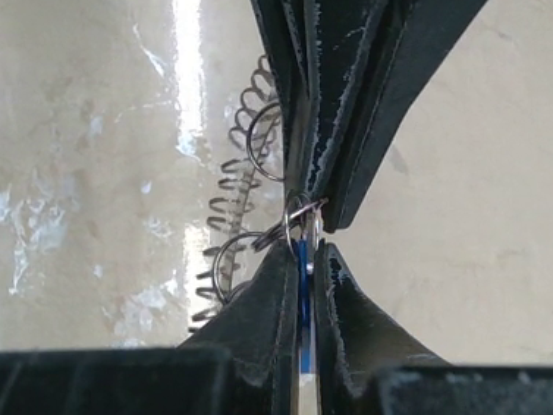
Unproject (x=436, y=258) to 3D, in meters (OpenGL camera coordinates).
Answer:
(0.145, -0.046, -0.517)

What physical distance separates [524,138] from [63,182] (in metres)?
0.429

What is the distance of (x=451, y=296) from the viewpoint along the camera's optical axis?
516 millimetres

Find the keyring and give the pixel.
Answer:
(216, 264)

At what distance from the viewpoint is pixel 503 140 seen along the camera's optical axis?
555 millimetres

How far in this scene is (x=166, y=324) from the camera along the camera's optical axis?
443 mm

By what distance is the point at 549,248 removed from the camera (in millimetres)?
555

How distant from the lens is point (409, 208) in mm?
515

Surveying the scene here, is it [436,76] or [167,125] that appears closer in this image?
[167,125]

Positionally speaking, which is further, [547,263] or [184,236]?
[547,263]

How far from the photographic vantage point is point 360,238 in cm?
49.7

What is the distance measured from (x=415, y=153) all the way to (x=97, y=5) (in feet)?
0.979

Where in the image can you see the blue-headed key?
(302,280)

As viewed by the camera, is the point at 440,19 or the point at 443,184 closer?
the point at 440,19

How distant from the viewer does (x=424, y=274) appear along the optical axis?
1.678 ft

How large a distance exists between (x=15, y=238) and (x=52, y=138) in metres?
0.077

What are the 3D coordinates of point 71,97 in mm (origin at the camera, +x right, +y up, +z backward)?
(-155, 83, -442)

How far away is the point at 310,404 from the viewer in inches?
18.42

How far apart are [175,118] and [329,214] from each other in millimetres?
339
